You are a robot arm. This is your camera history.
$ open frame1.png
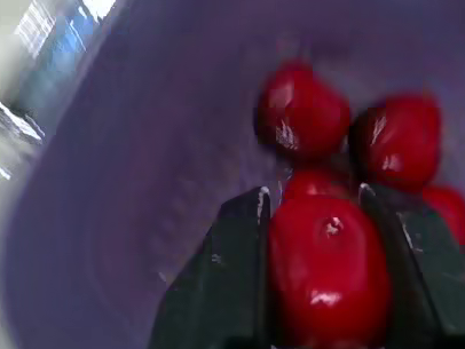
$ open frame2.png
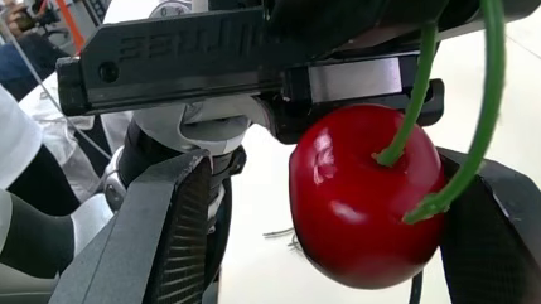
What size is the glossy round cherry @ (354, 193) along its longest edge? 3.1 centimetres.
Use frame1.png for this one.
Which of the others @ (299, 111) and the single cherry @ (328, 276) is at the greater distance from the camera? The others.
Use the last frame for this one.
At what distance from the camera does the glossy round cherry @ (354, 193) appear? 7.8 centimetres.
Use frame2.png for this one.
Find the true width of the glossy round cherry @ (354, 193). 2.2 centimetres.
